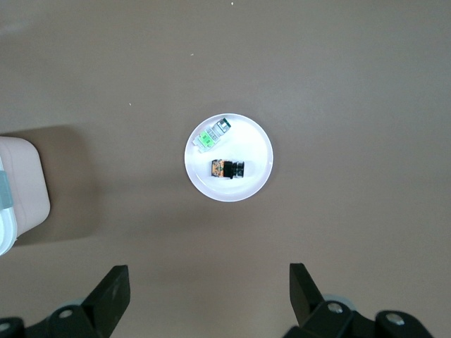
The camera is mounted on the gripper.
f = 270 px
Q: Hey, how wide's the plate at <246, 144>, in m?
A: 0.185 m
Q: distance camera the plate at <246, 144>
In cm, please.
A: 57.5 cm
